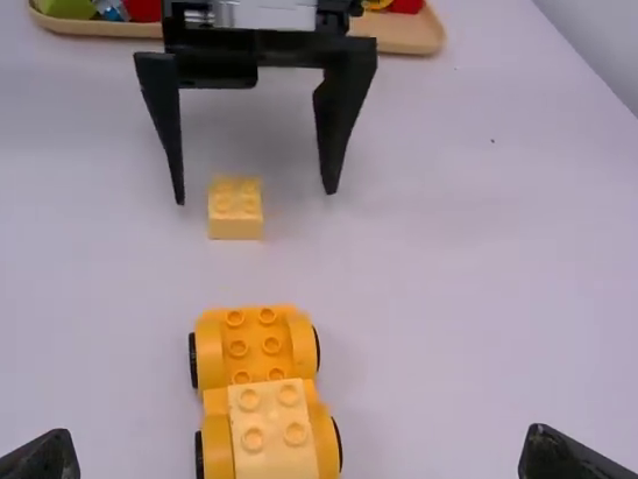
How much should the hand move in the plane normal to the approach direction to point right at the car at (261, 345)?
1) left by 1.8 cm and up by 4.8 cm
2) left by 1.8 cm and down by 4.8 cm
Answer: 2)
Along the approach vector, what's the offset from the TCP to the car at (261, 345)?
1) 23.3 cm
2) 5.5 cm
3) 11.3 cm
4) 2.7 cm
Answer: 3)
